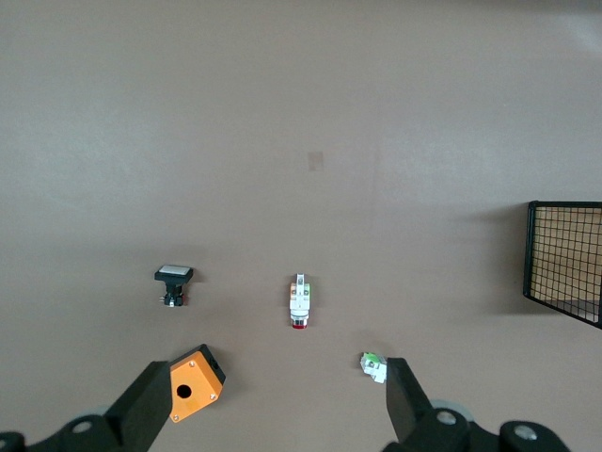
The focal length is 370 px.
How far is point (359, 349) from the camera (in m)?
0.599
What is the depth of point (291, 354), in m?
0.598
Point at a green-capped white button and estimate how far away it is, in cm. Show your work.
Position in the image: (373, 365)
Endpoints: (373, 353), (373, 379)
Size in the image = 379 - 353 = 26 px
True size ≈ 3.9 cm
Depth = focal length · true size / size in the image = 370 · 3.9 / 26 = 55.5 cm
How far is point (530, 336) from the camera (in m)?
0.602
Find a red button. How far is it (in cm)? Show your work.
Position in the image: (299, 303)
Endpoints: (299, 274), (299, 329)
Size in the image = 329 - 274 = 55 px
True size ≈ 8.4 cm
Depth = focal length · true size / size in the image = 370 · 8.4 / 55 = 56.5 cm
